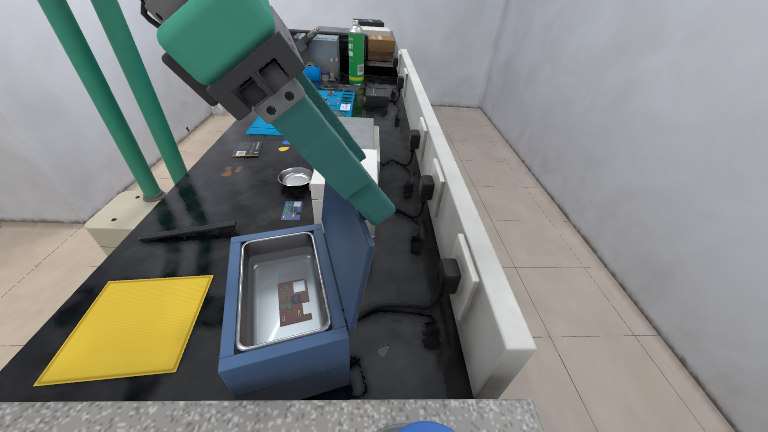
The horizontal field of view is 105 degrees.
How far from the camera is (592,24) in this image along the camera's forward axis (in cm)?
180.8

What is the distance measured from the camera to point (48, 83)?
56.88 inches

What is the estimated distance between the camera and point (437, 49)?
319.0 centimetres

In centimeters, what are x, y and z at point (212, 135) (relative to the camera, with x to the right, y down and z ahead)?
(-151.1, -70.9, 260.9)

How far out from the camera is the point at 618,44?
5.292ft

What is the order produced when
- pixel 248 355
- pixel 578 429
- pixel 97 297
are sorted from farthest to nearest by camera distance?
pixel 578 429 > pixel 97 297 > pixel 248 355

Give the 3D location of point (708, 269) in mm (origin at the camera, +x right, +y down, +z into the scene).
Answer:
(1269, 209, 1159)

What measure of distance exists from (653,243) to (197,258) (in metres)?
1.805

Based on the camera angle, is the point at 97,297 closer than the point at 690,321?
Yes

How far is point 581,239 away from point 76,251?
280.4cm

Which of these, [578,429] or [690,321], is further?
[690,321]

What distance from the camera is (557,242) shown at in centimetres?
179.2

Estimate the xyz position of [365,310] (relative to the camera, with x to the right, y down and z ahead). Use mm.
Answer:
(-27, 138, 432)

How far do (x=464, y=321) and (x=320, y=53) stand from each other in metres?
1.306

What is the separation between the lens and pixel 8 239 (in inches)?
60.78

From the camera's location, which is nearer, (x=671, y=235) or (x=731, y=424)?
(x=731, y=424)

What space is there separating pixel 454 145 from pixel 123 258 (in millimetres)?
2616

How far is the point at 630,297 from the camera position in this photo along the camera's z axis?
4.900 feet

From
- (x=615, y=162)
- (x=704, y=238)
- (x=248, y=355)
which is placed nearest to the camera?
(x=248, y=355)

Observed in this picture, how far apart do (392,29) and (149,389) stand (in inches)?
136.68

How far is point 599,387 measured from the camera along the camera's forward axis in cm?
115.0

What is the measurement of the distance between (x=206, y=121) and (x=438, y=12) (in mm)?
2523

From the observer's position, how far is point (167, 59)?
6.74 inches
